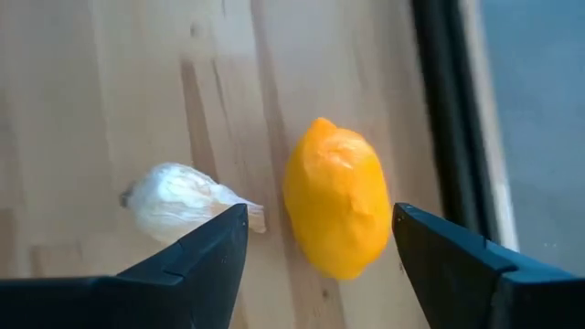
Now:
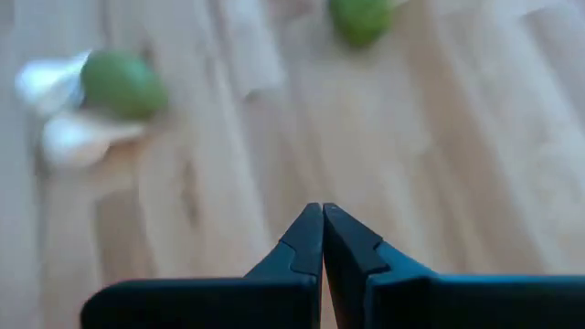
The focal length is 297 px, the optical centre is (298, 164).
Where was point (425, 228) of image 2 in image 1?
out of view
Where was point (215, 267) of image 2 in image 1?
out of view
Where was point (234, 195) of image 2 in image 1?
out of view
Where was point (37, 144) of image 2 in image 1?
out of view
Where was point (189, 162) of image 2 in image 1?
out of view
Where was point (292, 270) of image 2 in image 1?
on the gripper
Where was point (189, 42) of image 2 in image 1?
out of view
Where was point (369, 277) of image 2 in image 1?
on the gripper
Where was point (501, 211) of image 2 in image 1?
out of view
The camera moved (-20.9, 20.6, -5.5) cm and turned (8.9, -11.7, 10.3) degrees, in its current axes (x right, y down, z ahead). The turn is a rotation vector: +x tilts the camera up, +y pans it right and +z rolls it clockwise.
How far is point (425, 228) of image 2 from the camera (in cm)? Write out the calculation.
Match in image 1: out of view, so can't triangulate
Depth: about 19.7 cm
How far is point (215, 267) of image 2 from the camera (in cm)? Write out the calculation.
Match in image 1: out of view, so can't triangulate
Depth: about 21.0 cm
